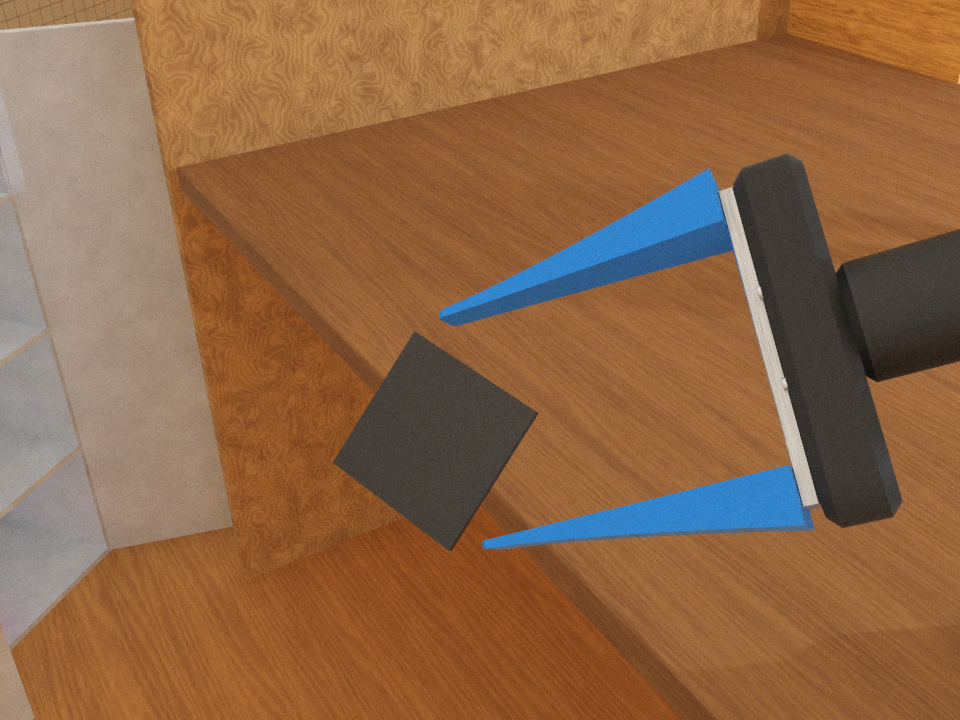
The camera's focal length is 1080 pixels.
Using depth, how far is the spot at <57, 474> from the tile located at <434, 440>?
The real-world distance between the spot at <57, 474> and the tile located at <434, 440> is approximately 1.35 m.
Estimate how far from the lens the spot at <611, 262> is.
Judging by eye, the spot at <611, 262> is 0.41 m from the camera.
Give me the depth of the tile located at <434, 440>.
The distance between the lens and the tile located at <434, 440> is 0.43 m.
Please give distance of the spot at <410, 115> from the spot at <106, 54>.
A straight line from the spot at <410, 115> to the spot at <106, 54> would be 0.38 m long.
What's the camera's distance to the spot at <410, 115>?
In this image, the depth of the spot at <410, 115> is roughly 1.41 m.
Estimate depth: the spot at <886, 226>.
Judging by eye, the spot at <886, 226> is 1.09 m from the camera.
